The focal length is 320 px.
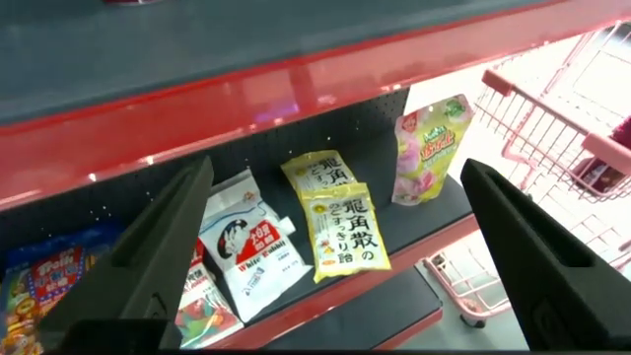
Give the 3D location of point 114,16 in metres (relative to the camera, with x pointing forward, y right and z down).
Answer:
(0.269, -0.167, -0.140)

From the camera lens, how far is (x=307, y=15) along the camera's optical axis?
25.6cm

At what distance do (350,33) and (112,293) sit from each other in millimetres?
219

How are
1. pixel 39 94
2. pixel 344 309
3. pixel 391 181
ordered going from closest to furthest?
pixel 39 94, pixel 391 181, pixel 344 309

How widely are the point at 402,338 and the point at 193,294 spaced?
64.3 centimetres

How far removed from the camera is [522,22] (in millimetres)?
286

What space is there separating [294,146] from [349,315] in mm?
502

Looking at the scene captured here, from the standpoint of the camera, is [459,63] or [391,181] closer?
[459,63]

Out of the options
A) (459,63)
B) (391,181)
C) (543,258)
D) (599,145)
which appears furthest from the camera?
(391,181)

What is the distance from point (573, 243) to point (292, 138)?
0.620 m

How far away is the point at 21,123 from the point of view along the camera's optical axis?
17.2 centimetres

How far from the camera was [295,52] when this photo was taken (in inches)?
8.53

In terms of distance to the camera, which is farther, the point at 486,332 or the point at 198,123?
the point at 486,332

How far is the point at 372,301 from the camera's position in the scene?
916 mm

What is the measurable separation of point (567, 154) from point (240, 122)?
59.0 cm

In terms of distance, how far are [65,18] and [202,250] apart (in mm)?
376

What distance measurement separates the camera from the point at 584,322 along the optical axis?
0.227ft

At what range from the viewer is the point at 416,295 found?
3.054 feet

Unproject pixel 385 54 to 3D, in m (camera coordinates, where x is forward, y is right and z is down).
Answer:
(0.240, 0.053, -0.096)

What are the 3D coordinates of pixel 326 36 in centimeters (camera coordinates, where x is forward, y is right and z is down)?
(22.6, 0.9, -10.3)

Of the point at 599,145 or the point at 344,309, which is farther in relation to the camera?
the point at 344,309

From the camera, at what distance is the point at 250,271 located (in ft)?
1.692

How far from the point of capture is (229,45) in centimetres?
22.0
